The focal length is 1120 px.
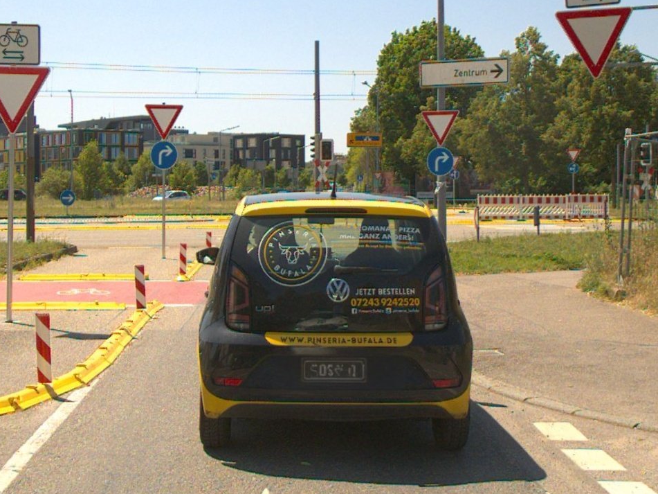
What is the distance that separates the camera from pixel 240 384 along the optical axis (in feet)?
20.0

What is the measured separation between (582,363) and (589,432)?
2332 mm

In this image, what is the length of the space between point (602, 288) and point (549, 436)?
803cm

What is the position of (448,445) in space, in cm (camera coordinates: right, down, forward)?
(69, 110, 661)

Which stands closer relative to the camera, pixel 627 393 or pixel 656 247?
pixel 627 393

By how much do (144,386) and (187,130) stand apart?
16118 millimetres

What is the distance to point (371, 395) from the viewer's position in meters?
6.05

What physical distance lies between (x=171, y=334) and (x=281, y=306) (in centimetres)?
572

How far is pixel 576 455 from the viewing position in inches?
265

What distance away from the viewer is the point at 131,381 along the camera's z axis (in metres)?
8.87

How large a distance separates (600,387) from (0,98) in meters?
7.67

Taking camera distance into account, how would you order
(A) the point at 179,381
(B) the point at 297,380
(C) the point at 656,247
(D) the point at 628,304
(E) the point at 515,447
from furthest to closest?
(C) the point at 656,247 > (D) the point at 628,304 > (A) the point at 179,381 > (E) the point at 515,447 > (B) the point at 297,380

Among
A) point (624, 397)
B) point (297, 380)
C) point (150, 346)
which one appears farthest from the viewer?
point (150, 346)

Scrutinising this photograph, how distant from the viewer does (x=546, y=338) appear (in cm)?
1081

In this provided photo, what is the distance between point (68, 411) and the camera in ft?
25.4

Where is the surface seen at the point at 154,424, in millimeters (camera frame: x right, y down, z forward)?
(-1143, 1104, 7331)

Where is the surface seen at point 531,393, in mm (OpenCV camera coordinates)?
(1507, 1038, 8484)

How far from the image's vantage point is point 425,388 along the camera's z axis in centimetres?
615

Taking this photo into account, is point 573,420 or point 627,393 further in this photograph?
point 627,393

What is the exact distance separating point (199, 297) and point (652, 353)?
757 cm

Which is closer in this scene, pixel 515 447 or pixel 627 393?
pixel 515 447

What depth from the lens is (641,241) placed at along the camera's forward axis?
1577 cm

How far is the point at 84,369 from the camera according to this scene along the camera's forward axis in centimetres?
893
